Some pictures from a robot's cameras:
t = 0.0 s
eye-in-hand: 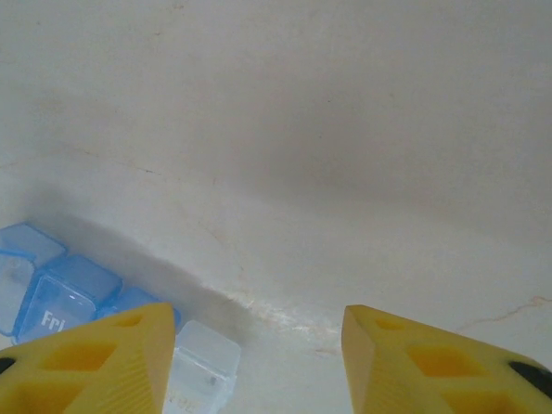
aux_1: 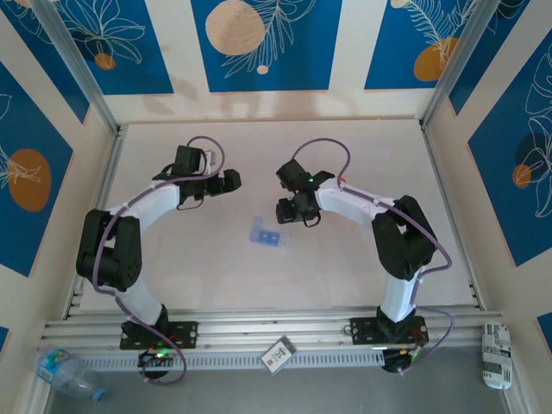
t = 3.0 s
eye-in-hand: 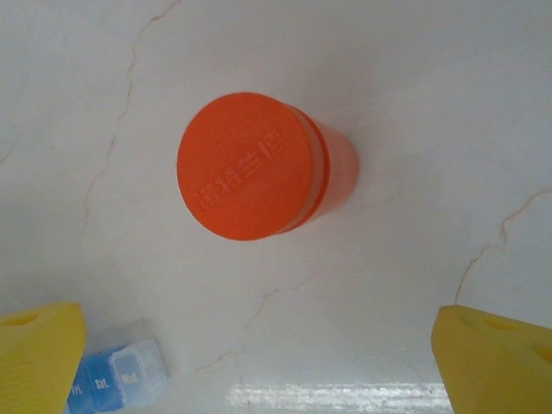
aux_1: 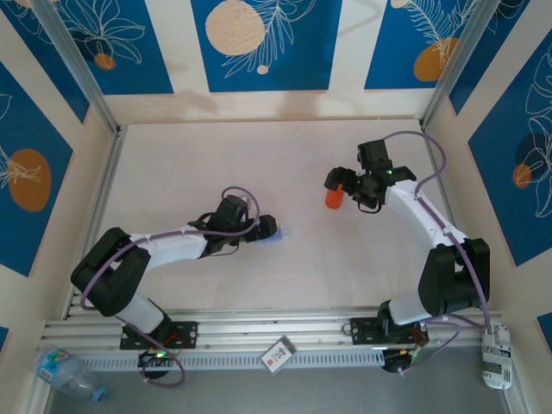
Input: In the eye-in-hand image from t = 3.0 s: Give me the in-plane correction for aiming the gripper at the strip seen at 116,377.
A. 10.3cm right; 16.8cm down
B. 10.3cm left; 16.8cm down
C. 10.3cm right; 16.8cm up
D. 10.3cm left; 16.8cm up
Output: B
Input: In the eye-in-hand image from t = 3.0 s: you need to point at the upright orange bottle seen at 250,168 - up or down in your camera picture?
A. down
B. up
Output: B
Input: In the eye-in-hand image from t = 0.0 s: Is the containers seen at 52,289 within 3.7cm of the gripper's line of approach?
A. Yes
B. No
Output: B
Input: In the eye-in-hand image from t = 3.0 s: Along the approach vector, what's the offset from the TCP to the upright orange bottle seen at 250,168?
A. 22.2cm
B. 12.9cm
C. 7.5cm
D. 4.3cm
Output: D
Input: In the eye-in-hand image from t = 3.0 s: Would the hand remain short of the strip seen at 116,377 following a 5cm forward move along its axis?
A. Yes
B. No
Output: A
